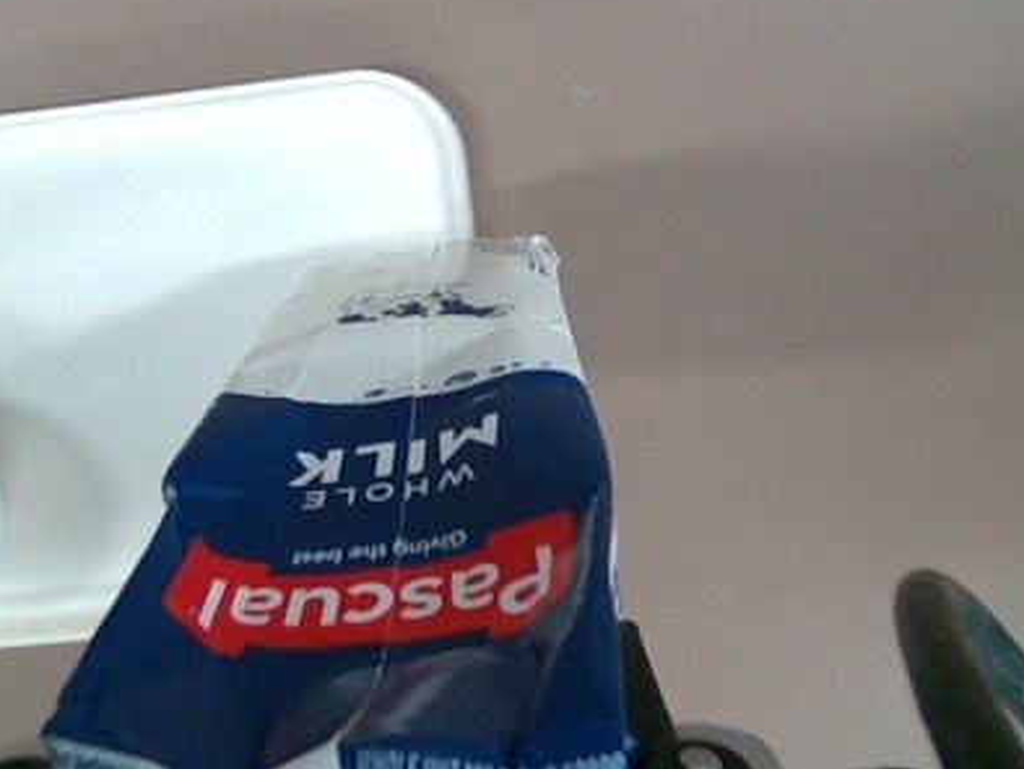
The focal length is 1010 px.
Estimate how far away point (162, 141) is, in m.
0.363
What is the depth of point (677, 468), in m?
0.411
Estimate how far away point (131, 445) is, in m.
0.406
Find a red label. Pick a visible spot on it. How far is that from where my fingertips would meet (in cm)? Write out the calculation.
Where the fingertips would meet: at (392, 663), depth ~ 16.4 cm
Red label: at (240, 606), depth ~ 12.7 cm
Forward = object depth - fingertip depth = 12.7 - 16.4 = -3.7 cm
Right of the fingertips ~ -1.7 cm
Down from the fingertips ~ -2.1 cm
Total distance = sqrt(forward**2 + right**2 + down**2) = sqrt((-3.7)**2 + (-1.7)**2 + (-2.1)**2) = 4.6 cm
